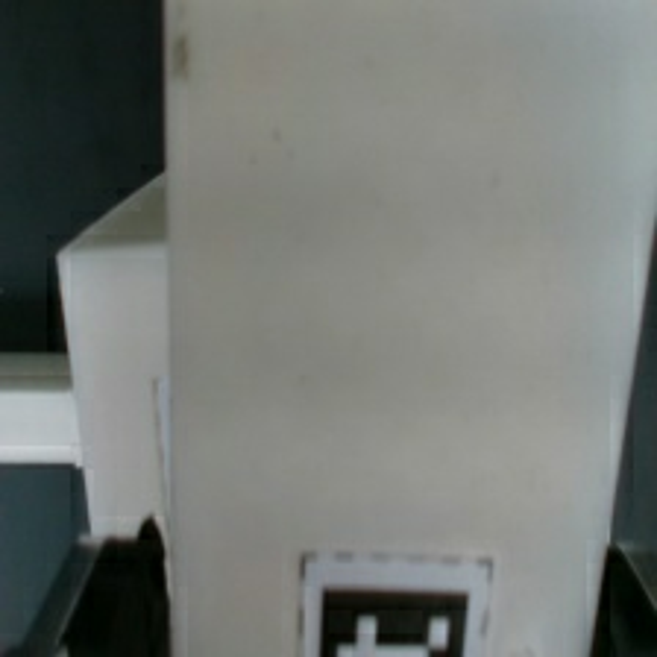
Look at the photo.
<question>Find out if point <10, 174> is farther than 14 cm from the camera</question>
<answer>yes</answer>
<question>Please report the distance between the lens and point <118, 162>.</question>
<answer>approx. 22 cm</answer>
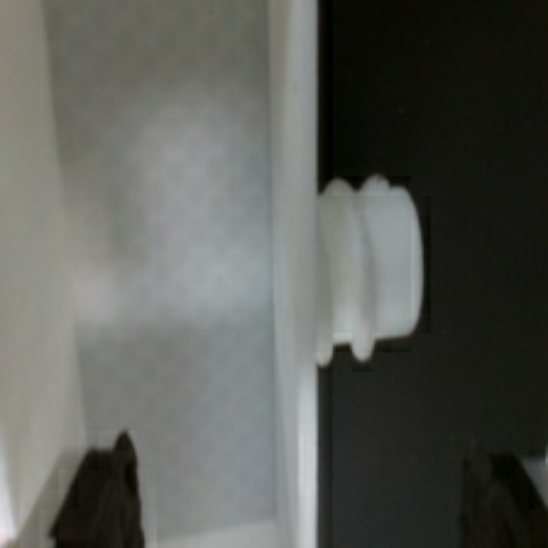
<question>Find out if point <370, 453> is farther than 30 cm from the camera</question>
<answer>no</answer>
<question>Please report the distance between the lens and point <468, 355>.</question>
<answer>approx. 14 cm</answer>
